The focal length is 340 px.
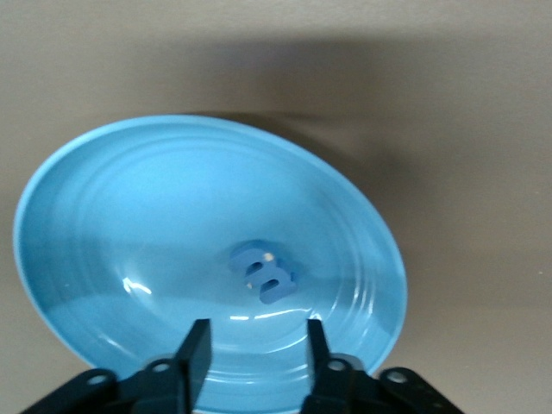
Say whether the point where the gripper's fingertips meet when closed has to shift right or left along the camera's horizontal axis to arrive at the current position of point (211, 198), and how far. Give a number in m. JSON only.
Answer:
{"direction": "left", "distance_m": 0.022}

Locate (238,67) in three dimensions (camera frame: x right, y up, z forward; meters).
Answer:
(-0.017, 0.060, 0.139)

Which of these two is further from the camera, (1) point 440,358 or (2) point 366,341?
(1) point 440,358

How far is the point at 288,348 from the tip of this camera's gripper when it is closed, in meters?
0.051

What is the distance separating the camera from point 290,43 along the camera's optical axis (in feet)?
0.438

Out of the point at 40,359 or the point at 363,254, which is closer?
the point at 363,254

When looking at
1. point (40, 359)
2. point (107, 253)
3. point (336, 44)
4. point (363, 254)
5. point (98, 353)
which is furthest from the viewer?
point (40, 359)

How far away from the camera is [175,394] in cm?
9.4

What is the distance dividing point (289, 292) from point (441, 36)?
0.136 metres

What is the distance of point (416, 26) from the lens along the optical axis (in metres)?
0.127

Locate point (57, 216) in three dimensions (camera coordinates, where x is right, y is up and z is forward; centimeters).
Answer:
(-10.9, -0.3, 16.3)

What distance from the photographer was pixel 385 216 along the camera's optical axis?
0.548ft

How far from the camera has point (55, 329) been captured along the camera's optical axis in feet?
0.620

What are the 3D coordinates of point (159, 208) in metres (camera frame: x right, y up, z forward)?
(-0.060, 0.001, 0.168)

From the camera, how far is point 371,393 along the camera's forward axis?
107mm

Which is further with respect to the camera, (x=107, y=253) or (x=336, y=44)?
(x=107, y=253)

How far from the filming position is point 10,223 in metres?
0.190

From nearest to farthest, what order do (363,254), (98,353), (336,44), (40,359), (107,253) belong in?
(336,44) → (363,254) → (107,253) → (98,353) → (40,359)

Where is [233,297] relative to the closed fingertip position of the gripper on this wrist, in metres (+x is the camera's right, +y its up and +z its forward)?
(-0.016, 0.012, 0.028)

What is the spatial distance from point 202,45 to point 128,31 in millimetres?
31

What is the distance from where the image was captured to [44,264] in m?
0.175

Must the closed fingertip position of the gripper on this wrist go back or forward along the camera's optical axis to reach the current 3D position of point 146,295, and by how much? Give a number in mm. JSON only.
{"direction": "forward", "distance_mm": 31}

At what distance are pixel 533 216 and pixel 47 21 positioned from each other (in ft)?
0.771

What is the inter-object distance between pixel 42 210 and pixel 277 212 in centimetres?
11.1

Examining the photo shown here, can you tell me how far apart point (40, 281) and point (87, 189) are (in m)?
0.062

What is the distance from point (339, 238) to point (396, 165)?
0.043m

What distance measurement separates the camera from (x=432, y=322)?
198 mm
